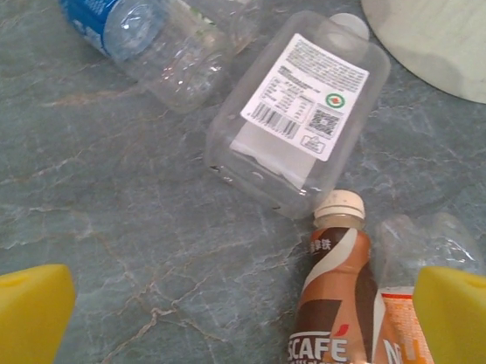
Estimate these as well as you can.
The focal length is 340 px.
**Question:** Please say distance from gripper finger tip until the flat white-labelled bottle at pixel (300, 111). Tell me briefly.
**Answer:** 148 mm away.

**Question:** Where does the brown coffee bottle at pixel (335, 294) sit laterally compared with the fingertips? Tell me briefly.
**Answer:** It's 49 mm to the right.

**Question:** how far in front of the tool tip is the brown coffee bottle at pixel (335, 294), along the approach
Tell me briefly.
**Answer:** Something like 63 mm.

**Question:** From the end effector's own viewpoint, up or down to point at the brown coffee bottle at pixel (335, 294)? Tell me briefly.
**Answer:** Go down to aim at the brown coffee bottle at pixel (335, 294).

